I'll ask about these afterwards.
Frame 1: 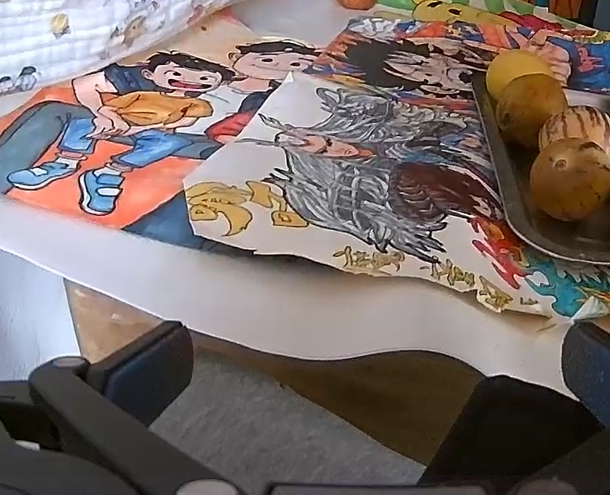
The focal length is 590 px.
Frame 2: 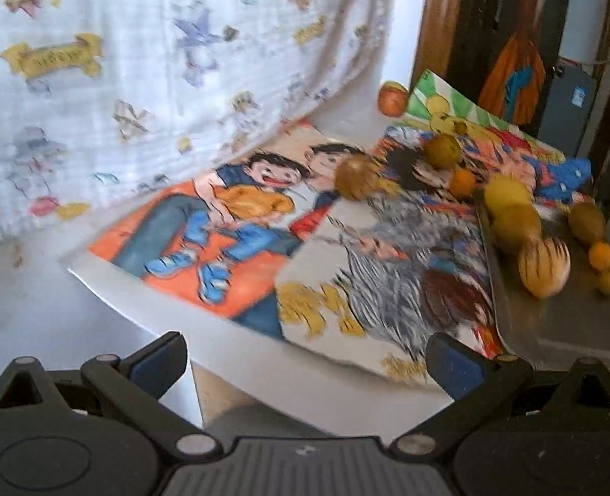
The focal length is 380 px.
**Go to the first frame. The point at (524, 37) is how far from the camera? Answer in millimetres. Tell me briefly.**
604 mm or so.

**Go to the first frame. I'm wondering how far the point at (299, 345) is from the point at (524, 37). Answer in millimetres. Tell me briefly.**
536 mm or so.

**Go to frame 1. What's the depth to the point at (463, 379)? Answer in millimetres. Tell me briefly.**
Maybe 203 mm.

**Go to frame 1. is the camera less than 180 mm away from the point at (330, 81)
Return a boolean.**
False

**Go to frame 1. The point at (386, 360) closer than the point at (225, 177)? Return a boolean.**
True

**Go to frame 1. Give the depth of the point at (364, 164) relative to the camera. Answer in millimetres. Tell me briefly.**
About 347 mm.

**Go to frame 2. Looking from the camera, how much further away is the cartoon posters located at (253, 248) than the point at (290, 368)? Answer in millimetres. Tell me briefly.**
Roughly 86 mm.

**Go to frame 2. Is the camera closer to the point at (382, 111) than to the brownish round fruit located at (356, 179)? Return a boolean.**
False

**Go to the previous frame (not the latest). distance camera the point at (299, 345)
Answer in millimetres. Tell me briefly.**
Its depth is about 222 mm.

